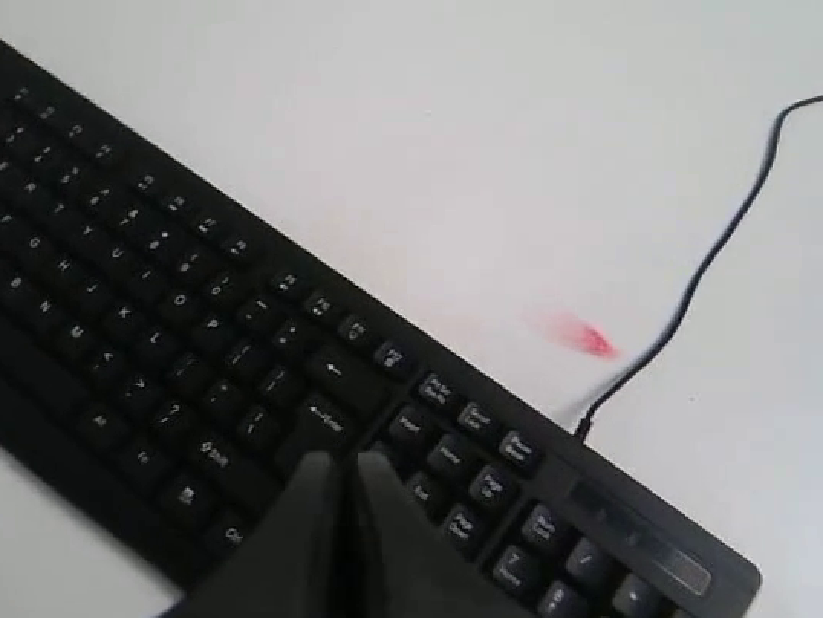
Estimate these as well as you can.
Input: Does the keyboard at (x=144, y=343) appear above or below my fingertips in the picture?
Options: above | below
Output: above
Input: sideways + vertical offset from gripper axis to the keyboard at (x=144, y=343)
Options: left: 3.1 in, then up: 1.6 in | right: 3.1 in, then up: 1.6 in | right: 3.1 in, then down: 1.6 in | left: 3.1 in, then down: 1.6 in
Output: left: 3.1 in, then down: 1.6 in
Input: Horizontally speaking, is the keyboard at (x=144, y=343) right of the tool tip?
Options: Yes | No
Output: No
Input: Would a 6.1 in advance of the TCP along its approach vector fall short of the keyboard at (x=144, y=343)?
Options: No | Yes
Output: Yes
